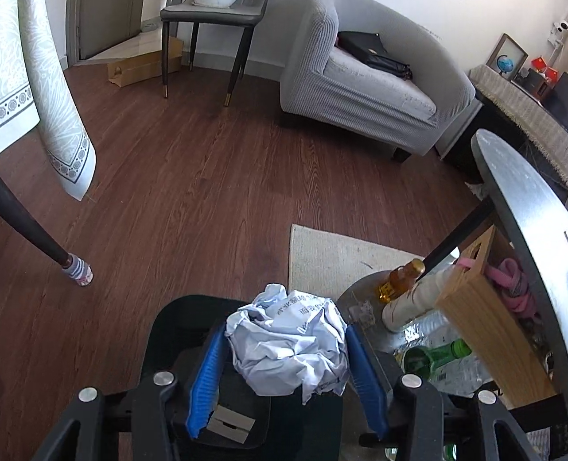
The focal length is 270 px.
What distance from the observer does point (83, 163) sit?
28.7cm

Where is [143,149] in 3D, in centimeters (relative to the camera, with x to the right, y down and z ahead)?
(-48.2, -28.9, 82.4)

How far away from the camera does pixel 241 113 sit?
3.607ft

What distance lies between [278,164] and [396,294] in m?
0.62

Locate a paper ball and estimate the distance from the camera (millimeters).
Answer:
(288,340), 99 millimeters

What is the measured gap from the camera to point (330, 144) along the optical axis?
1118 mm

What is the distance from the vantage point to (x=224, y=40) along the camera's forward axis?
1.24m

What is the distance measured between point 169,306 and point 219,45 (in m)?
1.54

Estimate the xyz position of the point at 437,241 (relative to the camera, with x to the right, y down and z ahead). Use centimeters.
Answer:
(59.5, 3.0, 93.9)

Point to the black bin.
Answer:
(288, 460)

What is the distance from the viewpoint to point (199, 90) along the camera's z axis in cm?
116.7

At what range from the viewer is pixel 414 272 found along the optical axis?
1.507ft

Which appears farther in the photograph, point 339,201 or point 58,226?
point 339,201

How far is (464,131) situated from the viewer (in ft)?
4.14

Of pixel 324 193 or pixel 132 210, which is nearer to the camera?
pixel 132 210

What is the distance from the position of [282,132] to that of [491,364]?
105.4 centimetres

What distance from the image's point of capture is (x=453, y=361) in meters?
0.31

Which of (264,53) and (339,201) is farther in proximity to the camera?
(264,53)

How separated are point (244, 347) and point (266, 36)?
5.195 feet
